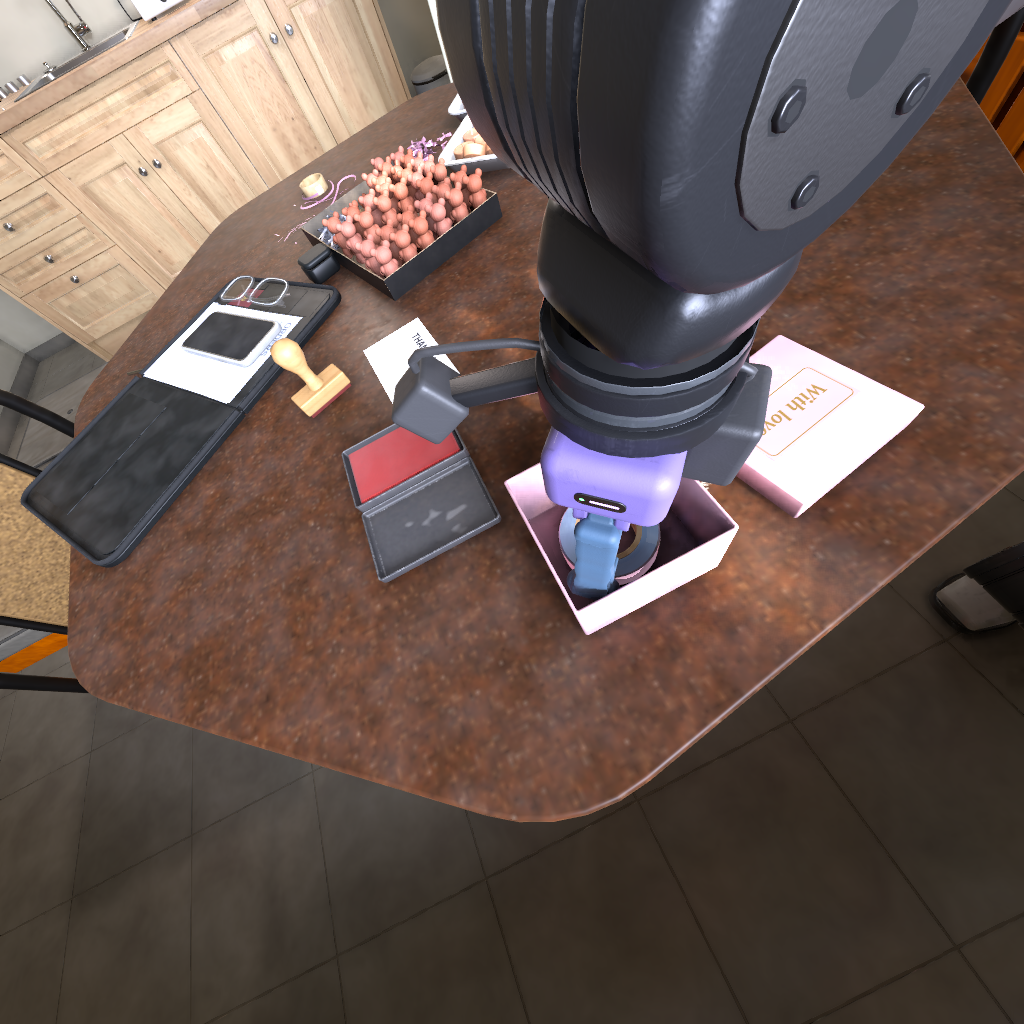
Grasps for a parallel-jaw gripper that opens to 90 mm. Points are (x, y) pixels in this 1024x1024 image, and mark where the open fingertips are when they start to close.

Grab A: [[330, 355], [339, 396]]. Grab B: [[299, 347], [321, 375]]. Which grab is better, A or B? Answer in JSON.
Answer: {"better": "B", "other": "misses"}

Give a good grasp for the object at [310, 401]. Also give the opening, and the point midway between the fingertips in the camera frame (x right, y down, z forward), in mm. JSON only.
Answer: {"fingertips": [[293, 390], [304, 347]], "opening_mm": 62, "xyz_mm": [-219, -147, 414]}

